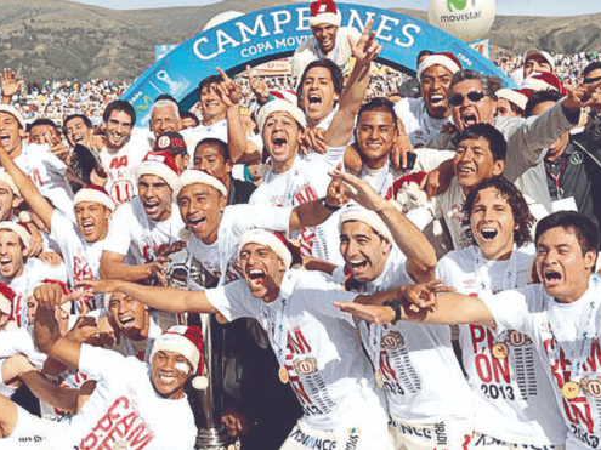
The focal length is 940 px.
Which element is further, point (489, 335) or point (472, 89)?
point (472, 89)

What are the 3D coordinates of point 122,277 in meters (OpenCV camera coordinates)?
(-1.09, 0.32, 5.74)

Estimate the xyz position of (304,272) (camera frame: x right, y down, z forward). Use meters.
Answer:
(0.02, 0.25, 4.89)

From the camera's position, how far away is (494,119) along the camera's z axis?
5.69 metres

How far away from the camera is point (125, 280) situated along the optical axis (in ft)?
18.5

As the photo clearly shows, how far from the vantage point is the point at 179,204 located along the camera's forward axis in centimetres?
546

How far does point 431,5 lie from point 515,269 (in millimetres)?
10840

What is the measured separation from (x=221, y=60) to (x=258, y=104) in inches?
166

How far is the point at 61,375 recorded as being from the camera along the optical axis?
5.87 meters

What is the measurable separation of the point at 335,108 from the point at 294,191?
3.34 ft

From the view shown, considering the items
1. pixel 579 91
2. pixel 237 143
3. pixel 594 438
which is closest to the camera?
pixel 594 438

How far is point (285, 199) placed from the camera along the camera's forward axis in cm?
573

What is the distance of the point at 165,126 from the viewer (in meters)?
7.72

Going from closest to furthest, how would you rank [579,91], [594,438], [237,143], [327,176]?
[594,438] → [579,91] → [327,176] → [237,143]

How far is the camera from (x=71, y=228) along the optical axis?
6547 millimetres

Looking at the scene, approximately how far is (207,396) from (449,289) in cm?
199

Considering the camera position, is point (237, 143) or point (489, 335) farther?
point (237, 143)

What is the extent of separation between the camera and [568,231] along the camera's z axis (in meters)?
3.92

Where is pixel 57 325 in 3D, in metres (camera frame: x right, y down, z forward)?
(-1.41, 0.58, 5.42)

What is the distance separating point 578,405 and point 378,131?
6.12 feet

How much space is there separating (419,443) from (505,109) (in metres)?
2.66

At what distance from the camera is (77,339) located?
231 inches

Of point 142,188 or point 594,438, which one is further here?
point 142,188
